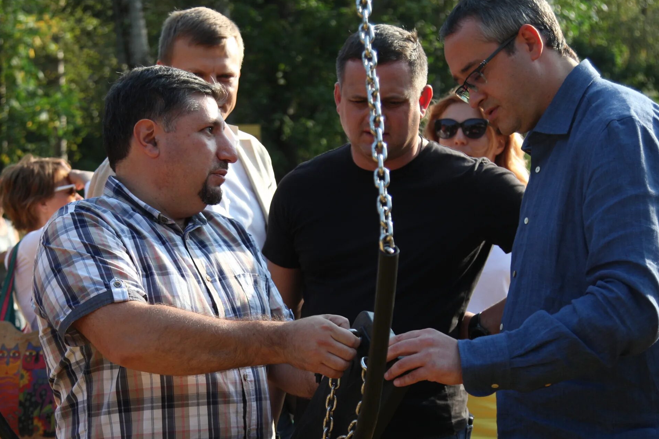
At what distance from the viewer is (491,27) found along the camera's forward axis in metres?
2.27

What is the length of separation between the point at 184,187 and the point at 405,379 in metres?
0.71

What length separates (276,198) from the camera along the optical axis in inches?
130

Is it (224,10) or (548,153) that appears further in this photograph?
(224,10)

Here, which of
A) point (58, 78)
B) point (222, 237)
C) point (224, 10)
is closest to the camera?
point (222, 237)

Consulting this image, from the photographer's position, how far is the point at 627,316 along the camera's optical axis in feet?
6.22

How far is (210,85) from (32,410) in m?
1.77

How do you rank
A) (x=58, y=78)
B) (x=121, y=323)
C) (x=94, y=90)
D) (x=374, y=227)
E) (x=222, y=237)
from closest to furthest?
(x=121, y=323) → (x=222, y=237) → (x=374, y=227) → (x=58, y=78) → (x=94, y=90)

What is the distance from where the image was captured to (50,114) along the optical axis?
43.0 ft

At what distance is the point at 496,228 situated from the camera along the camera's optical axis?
9.97 ft

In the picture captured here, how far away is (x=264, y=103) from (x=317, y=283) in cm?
1173

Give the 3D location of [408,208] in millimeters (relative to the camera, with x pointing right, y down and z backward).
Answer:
(247, -33, -3054)

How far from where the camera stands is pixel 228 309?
2.28 meters

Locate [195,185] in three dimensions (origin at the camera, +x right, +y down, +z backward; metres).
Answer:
(-0.31, -0.08, -2.27)

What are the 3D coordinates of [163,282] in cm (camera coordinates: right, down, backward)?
(-37, 14, -217)

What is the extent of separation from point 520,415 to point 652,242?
54cm

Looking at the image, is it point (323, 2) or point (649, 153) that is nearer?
point (649, 153)

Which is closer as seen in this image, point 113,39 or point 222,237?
point 222,237

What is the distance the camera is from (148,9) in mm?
15697

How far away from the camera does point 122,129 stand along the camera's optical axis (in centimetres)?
229

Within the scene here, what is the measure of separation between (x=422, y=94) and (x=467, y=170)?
0.94 ft

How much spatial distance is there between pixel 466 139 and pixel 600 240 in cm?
210

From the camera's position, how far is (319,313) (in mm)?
3161
